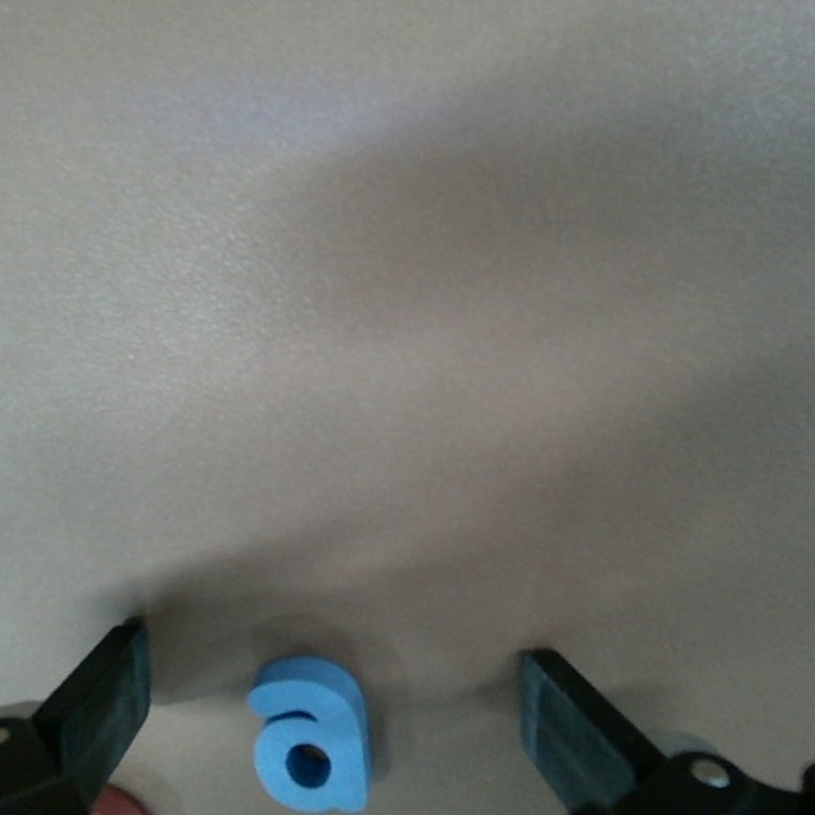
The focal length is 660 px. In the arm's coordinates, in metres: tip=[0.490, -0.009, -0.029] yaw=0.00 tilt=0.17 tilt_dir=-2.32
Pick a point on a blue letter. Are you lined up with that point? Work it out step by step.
Blue letter: pixel (314, 736)
Spot straight below the gripper: (342, 663)
Gap right in the image ≈ -0.001 m
Gap up in the image ≈ 0.001 m
Image right, in the arm's axes = (cos(yaw), sin(yaw)) = (cos(0.00), sin(0.00)) = (1.000, 0.000)
Image up, in the arm's axes = (-sin(yaw), cos(yaw)) = (0.000, 1.000)
Move = gap right * image right + gap up * image up = -0.001 * (1.000, 0.000) + 0.001 * (0.000, 1.000) = (-0.001, 0.001) m
Target = tip + move = (0.490, -0.009) + (-0.001, 0.001) = (0.489, -0.008) m
Length of the move = sqrt((-0.001)^2 + 0.001^2) = 0.001 m
Lined up (within 0.02 m)? 0.001 < 0.02, so yes
